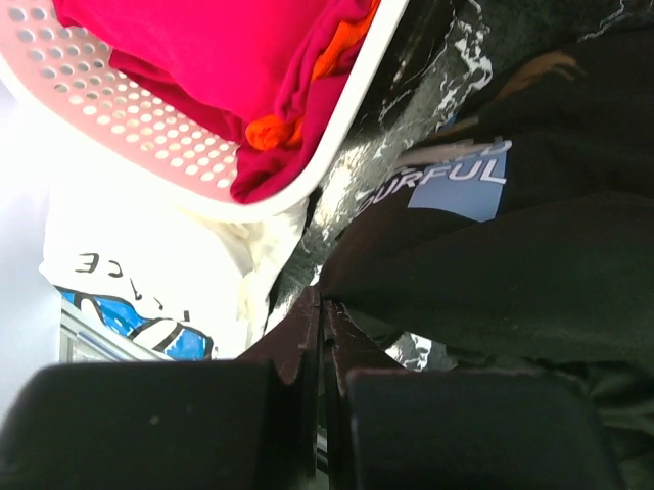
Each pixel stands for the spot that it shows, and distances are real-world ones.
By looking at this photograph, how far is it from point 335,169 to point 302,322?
0.20 m

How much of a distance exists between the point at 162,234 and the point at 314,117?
0.608 feet

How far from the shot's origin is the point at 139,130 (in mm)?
265

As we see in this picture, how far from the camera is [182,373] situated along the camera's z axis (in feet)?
0.12

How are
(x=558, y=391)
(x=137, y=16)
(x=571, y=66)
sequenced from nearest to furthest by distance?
(x=558, y=391)
(x=571, y=66)
(x=137, y=16)

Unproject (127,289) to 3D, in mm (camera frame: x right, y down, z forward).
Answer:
(-197, 40, 388)

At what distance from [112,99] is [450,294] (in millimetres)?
263

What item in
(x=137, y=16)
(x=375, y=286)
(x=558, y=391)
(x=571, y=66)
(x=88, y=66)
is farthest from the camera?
(x=88, y=66)

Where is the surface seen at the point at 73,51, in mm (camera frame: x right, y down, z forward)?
(-177, -137, 272)

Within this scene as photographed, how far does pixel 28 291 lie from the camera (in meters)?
0.43

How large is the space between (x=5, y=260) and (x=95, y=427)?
0.45 meters

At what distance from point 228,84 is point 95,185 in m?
0.17

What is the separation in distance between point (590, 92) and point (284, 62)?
0.517ft

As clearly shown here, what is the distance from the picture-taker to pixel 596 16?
206 millimetres

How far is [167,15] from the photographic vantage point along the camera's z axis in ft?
0.75

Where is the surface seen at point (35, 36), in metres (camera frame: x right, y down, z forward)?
(-0.189, -0.137, 0.254)

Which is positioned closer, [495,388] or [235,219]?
[495,388]

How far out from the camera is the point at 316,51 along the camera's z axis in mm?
193

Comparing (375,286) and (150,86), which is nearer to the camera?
(375,286)

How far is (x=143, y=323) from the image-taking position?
15.93 inches

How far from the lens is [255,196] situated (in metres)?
0.22

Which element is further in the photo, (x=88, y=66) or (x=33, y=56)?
(x=88, y=66)

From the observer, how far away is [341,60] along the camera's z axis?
0.20 metres
